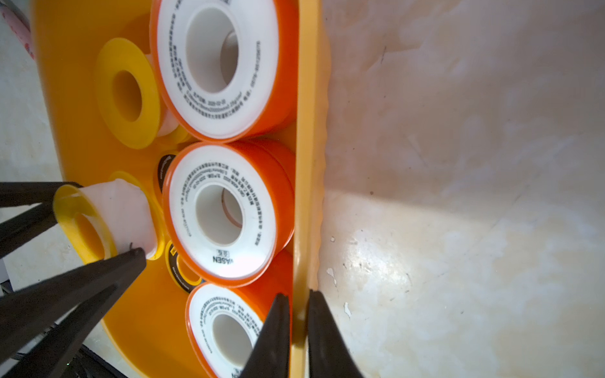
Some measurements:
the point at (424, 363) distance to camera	14.6 centimetres
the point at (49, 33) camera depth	11.9 centimetres
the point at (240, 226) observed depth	12.0 centimetres
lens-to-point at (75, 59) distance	13.0 centimetres
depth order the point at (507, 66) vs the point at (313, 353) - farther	the point at (507, 66)
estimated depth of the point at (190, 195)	11.7 centimetres
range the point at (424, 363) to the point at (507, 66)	16.5 centimetres
